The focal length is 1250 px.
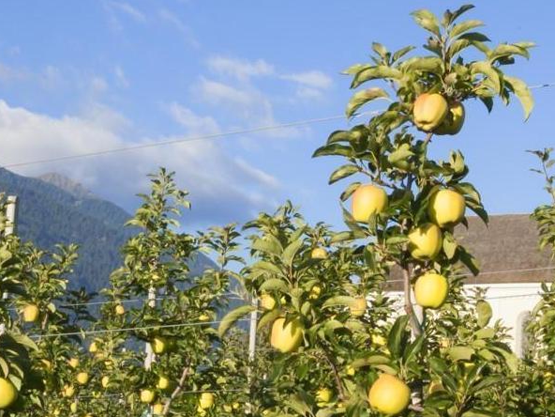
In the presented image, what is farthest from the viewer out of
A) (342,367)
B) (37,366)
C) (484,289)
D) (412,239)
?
(484,289)

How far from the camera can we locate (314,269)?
6.18 m

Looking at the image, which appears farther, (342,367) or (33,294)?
(33,294)

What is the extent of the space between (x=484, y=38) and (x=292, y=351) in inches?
43.5

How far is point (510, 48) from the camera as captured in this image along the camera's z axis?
376 cm

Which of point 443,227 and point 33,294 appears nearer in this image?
point 443,227

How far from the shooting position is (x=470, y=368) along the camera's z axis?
3.91 m

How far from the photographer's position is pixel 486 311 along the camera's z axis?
3.98 m

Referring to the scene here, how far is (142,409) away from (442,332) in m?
3.19

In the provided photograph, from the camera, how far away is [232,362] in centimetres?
1204

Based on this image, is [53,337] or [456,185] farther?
[53,337]

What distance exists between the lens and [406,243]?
3.68 meters

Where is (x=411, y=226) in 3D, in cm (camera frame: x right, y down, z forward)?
(39, 5, 373)

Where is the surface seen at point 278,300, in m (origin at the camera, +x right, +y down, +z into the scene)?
(0.00, 0.28, 3.87)

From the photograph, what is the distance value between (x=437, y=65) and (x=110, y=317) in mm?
6526

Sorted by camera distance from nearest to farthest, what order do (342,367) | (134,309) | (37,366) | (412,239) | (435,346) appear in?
(412,239) → (342,367) → (435,346) → (37,366) → (134,309)

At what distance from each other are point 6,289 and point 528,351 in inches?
257

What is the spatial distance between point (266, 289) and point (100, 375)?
7765mm

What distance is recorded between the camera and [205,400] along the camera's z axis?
30.6ft

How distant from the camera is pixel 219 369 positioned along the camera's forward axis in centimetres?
964

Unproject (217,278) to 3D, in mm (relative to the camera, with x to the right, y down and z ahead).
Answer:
(-465, 533, 9563)

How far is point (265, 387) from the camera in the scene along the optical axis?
984 cm

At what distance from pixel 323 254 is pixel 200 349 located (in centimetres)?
201
